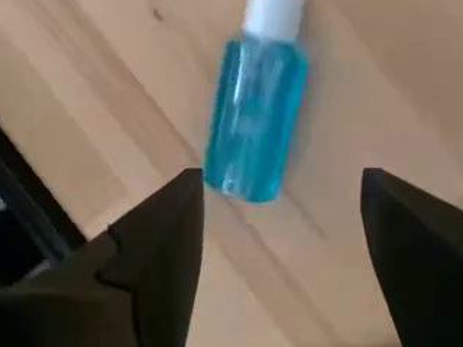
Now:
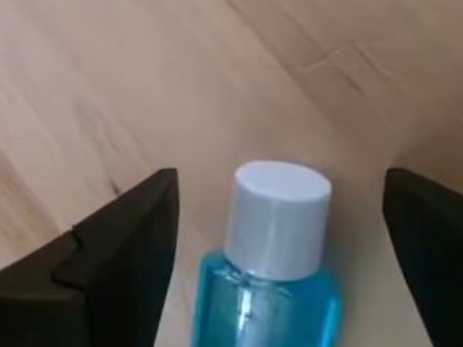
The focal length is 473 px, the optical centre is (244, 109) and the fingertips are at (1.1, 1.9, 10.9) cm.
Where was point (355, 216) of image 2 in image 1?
[319, 19]
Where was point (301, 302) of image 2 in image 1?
[285, 65]
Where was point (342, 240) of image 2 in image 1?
[311, 38]
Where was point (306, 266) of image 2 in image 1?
[288, 35]
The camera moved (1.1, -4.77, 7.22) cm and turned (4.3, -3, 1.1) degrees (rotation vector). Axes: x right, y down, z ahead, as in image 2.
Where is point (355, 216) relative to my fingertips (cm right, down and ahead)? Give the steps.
In image 1: (319, 19)
Lens distortion: small
Without the rotation = (319, 19) rotated by (-4.3, 3, -1.1) degrees = (342, 53)
Parallax in y = 53 - 216 = -163 px
Pixels from centre = 53 - 109 = -56 px
Depth = (focal length * move down - pixels from centre * move ahead) / parallax = (473 * (-4.77) - (-56) * 7.22) / (-163) = (-2256.21 - (-404.32)) / (-163) = -1851.89 / (-163) = 11.4 cm
Right of the camera = (x - centre x) * depth / focal length = (355 - 244) * 11.4 / 473 = 2.7 cm
Down from the camera = (y - centre y) * depth / focal length = (216 - 109) * 11.4 / 473 = 2.6 cm
From the fingertips = (right, down, depth) - fingertips = (2.7, 2.6, 11.4) - (1.1, 1.9, 10.9) = (1.6, 0.7, 0.5) cm
Would the fingertips close on that exact spot? yes
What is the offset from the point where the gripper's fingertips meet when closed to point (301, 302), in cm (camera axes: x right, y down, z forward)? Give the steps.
In image 1: (285, 65)
Lens distortion: small
Without the rotation = (285, 65) rotated by (-4.3, 3, -1.1) degrees = (309, 99)
Parallax in y = 99 - 302 = -203 px
Pixels from centre = 99 - 109 = -10 px
Depth = (focal length * move down - pixels from centre * move ahead) / parallax = (473 * (-4.77) - (-10) * 7.22) / (-203) = (-2256.21 - (-72.2)) / (-203) = -2184.01 / (-203) = 10.8 cm
Right of the camera = (x - centre x) * depth / focal length = (301 - 244) * 10.8 / 473 = 1.3 cm
Down from the camera = (y - centre y) * depth / focal length = (302 - 109) * 10.8 / 473 = 4.4 cm
From the fingertips = (right, down, depth) - fingertips = (1.3, 4.4, 10.8) - (1.1, 1.9, 10.9) = (0.2, 2.5, -0.1) cm
Would the fingertips close on that exact spot? no
